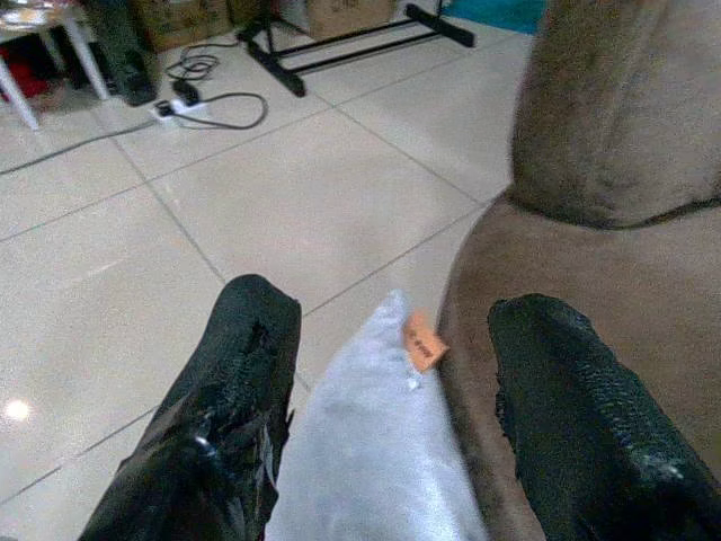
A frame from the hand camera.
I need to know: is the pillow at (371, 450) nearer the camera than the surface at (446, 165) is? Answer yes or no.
Yes.
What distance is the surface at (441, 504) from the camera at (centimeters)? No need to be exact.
28 cm.
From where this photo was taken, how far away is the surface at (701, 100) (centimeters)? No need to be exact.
34 cm.
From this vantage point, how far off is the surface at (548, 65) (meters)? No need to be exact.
0.35 m.
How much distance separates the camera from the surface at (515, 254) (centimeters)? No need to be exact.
40 cm.
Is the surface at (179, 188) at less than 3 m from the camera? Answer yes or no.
Yes.
